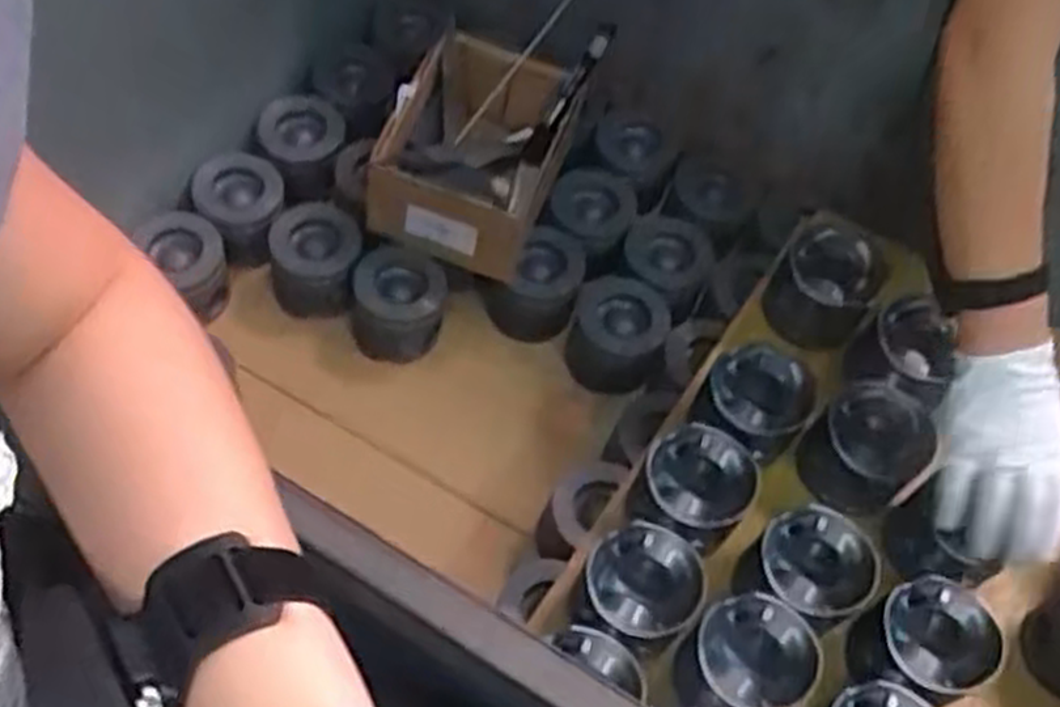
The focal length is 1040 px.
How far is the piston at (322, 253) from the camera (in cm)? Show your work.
Opposite edges: (316, 201), (316, 318)
Real size ≈ 11.5 cm
Size in pixels = 318 - 201 = 117 px
Distance from the camera = focal length × real size / size in pixels = 1040 × 11.5 / 117 = 102.2 cm
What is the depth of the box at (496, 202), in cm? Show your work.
Opposite edges: (506, 49), (425, 254)
Real size ≈ 21.6 cm
Size in pixels = √((506 - 425)² + (254 - 49)²) = 220 px
Distance from the camera = focal length × real size / size in pixels = 1040 × 21.6 / 220 = 102.1 cm
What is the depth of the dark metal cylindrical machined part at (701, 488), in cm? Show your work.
Opposite edges: (648, 450), (752, 502)
Real size ≈ 9.4 cm
Size in pixels = √((752 - 648)² + (502 - 450)²) = 116 px
Distance from the camera = focal length × real size / size in pixels = 1040 × 9.4 / 116 = 84.3 cm
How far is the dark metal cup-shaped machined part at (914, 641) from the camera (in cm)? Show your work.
Opposite edges: (845, 641), (1004, 641)
Real size ≈ 12.4 cm
Size in pixels = 1004 - 845 = 159 px
Distance from the camera = focal length × real size / size in pixels = 1040 × 12.4 / 159 = 81.1 cm
